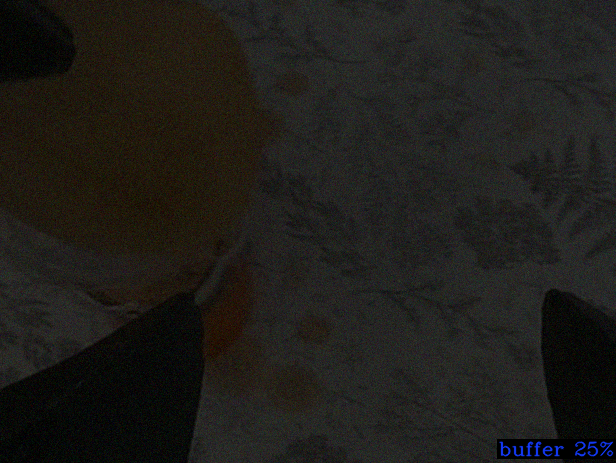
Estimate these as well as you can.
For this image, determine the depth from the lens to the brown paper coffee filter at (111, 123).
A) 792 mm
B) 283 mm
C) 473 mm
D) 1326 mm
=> B
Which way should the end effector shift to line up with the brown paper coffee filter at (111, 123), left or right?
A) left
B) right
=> A
